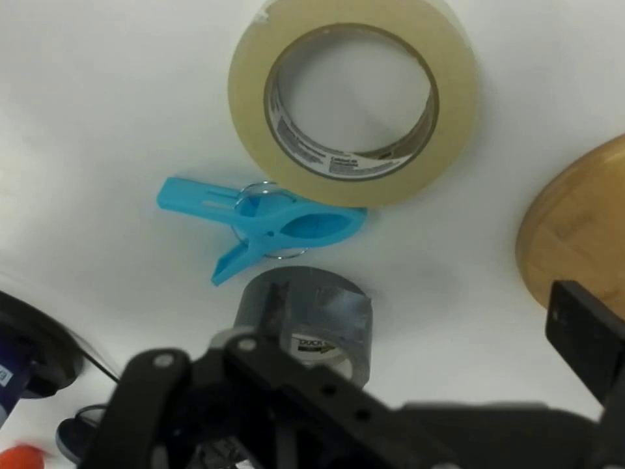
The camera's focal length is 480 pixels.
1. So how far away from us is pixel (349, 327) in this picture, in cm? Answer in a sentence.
Pixel (349, 327) sits about 31.4 cm away.
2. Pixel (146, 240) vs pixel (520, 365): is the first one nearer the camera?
Yep.
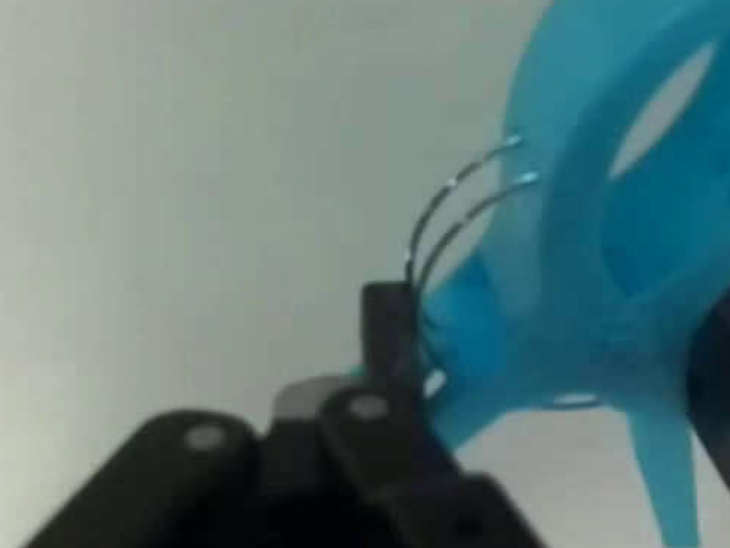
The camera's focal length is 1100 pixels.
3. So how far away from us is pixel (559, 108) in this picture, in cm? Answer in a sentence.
Pixel (559, 108) sits about 13.8 cm away.
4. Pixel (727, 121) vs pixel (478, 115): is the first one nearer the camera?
Yep.
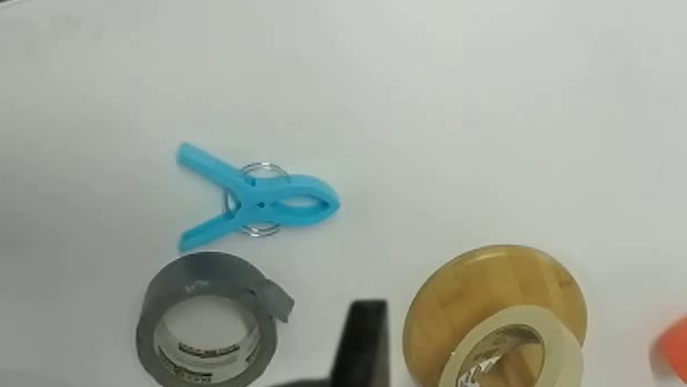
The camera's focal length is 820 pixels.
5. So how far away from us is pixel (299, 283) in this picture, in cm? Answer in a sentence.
Pixel (299, 283) sits about 68.2 cm away.
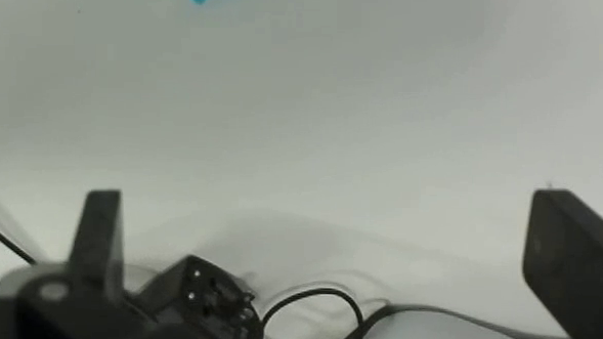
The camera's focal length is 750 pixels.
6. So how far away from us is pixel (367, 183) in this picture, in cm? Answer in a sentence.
Pixel (367, 183) sits about 41.4 cm away.
